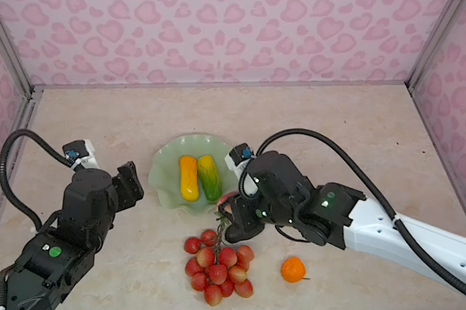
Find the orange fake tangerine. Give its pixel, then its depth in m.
(293, 270), 0.838 m
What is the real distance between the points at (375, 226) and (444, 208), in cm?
59.2
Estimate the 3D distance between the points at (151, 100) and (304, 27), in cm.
48.5
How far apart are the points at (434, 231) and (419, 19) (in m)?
0.791
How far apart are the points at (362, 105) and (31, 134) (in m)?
0.947
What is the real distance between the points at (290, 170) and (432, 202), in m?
0.591
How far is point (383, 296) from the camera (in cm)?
84.8
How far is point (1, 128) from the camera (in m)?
1.151
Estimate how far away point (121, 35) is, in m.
1.133
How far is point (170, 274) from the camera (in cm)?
87.3
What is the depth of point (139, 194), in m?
0.716
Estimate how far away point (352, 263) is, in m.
0.886
